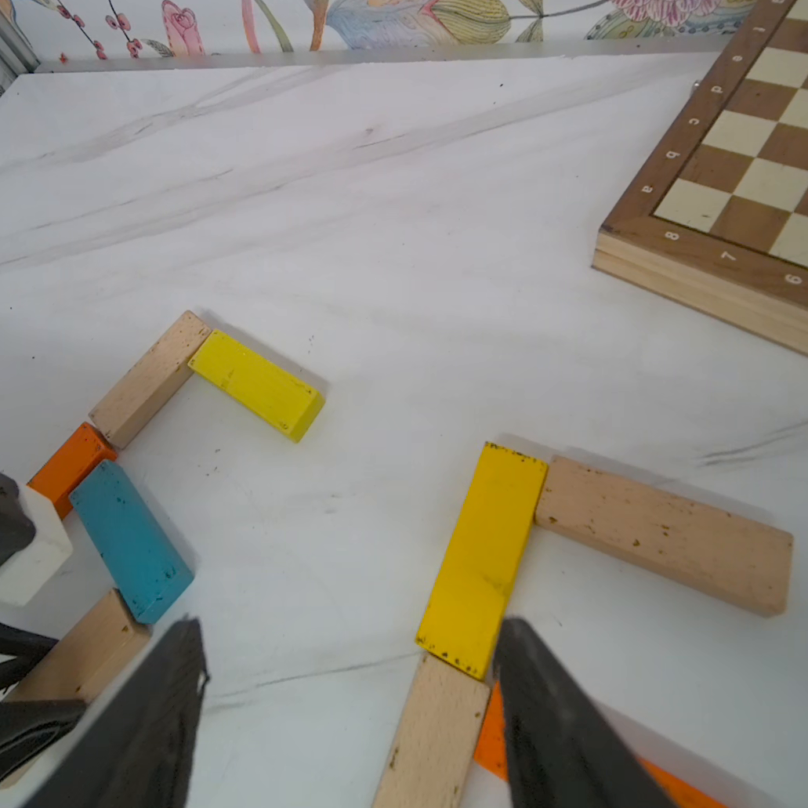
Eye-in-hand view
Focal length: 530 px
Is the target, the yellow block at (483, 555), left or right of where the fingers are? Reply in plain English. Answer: Relative to the gripper, the yellow block at (483, 555) is on the right.
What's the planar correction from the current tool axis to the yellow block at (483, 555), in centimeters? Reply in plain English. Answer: The alignment correction needed for the yellow block at (483, 555) in the tool frame is 6.0 centimeters right and 8.8 centimeters down.
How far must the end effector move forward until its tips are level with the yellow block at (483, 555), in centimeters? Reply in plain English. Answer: In the gripper's forward direction, the gap from the tips to the yellow block at (483, 555) measures 10.7 centimeters.
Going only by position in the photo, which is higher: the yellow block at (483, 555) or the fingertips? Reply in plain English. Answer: The yellow block at (483, 555) is higher in the photo.
